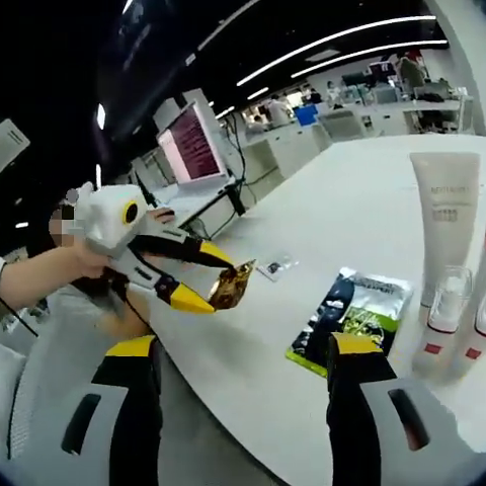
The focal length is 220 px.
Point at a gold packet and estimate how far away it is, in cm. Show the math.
Position in the image: (229, 289)
Edge pixels: (219, 309), (239, 266)
Span in pixels = sqrt((239 - 219)**2 + (309 - 266)**2) = 47 px
Real span ~ 5.4 cm
Distance = focal length * real span / span in pixels = 220 * 5.4 / 47 = 25.3 cm
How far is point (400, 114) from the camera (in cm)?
140.4
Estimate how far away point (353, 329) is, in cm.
21.8
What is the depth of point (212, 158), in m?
0.55
